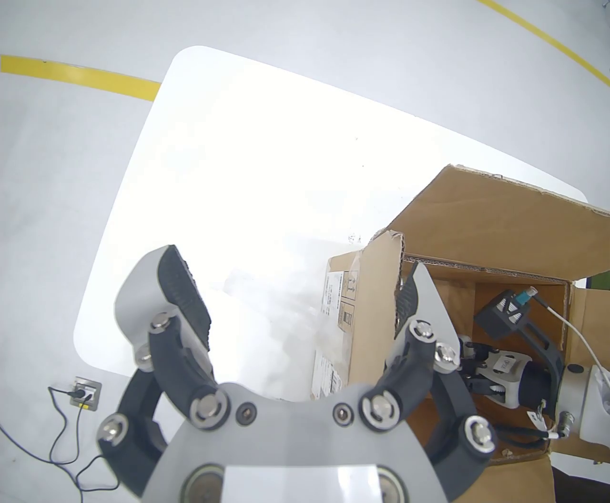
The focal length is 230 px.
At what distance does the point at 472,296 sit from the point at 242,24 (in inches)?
59.96

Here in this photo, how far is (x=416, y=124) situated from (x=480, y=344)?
16.36 inches

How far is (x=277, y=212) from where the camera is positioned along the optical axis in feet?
1.298

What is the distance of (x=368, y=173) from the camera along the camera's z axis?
1.387 feet

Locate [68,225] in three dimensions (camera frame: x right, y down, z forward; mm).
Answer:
(-959, -121, 904)

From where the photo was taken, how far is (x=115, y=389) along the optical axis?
0.872m

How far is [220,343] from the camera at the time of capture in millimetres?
368

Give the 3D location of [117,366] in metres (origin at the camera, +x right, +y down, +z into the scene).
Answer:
(-0.284, 0.179, 0.346)

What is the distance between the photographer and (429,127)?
1.466ft

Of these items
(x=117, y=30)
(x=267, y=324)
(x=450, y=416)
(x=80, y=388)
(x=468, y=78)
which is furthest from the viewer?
(x=468, y=78)

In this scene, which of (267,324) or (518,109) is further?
(518,109)

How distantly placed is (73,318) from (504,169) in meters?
1.489

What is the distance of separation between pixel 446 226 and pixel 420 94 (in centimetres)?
140.5

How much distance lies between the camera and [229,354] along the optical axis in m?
0.368

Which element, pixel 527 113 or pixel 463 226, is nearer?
pixel 463 226

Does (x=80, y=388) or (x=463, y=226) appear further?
(x=80, y=388)

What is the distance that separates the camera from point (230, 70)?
0.406 metres

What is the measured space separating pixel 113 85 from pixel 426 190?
145.9cm

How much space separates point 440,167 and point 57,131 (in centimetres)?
148.5

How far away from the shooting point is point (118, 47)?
3.239ft

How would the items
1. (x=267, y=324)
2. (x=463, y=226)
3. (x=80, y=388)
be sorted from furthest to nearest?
(x=80, y=388)
(x=267, y=324)
(x=463, y=226)

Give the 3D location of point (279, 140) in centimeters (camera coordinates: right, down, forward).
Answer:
(-3.1, -20.4, 40.6)

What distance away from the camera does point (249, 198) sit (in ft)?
1.283
